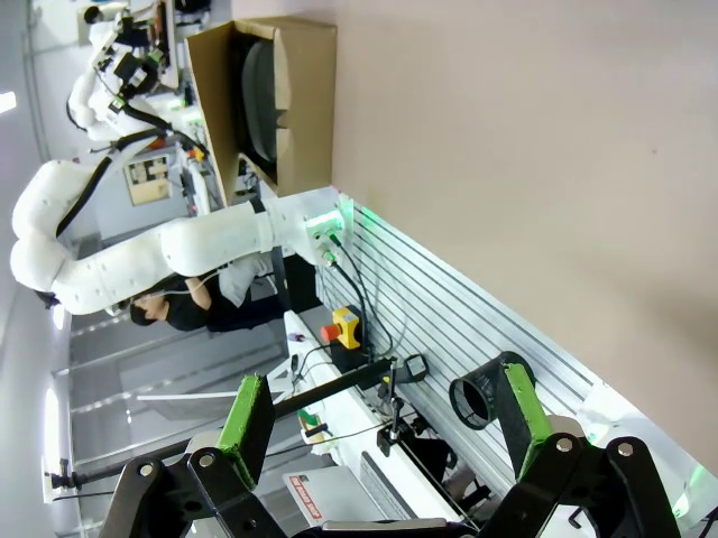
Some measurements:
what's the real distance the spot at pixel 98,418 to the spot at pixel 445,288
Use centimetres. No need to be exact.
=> Around 394 cm.
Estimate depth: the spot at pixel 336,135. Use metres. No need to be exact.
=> 0.54 m.
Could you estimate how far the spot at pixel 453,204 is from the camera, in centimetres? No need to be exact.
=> Roughly 38 cm.
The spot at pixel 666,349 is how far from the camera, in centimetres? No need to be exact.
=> It's about 22 cm away.
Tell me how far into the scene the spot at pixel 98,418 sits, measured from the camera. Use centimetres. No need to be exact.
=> 323 cm or so.
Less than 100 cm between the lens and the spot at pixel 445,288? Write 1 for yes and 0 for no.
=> 1
